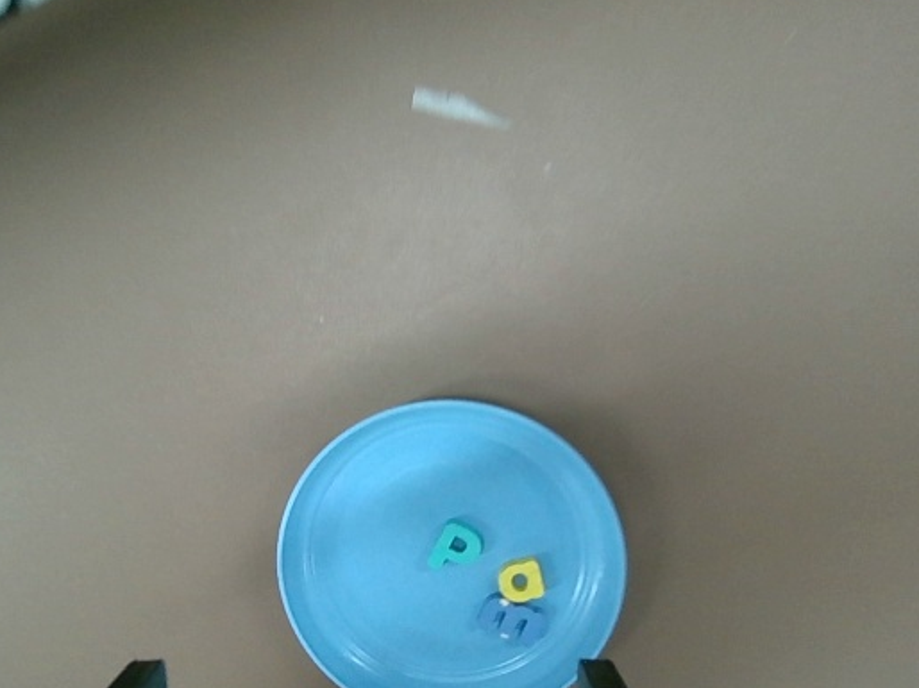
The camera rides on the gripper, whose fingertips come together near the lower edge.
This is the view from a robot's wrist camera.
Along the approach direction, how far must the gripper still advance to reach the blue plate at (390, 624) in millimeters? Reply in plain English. Along the tool axis, the blue plate sits beyond the tool tip by 249 mm.
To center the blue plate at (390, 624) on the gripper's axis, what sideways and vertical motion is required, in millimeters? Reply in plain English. Aligning the claw with the blue plate at (390, 624) in the end effector's frame takes 7 mm to the left and 88 mm down.
